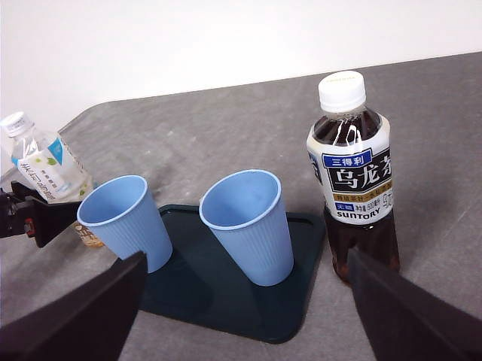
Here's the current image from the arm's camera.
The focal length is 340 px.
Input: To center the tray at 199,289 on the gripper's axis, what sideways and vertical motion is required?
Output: left by 5.4 centimeters and down by 18.7 centimeters
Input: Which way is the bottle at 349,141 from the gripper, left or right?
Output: right
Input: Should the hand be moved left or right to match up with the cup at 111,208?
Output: left
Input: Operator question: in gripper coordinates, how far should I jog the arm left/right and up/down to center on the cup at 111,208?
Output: left by 17.0 centimeters and down by 11.5 centimeters
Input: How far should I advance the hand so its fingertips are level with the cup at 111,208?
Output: about 27.9 centimeters
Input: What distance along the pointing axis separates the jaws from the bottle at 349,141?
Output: about 12.2 centimeters
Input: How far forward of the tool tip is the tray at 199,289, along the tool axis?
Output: about 21.4 centimeters
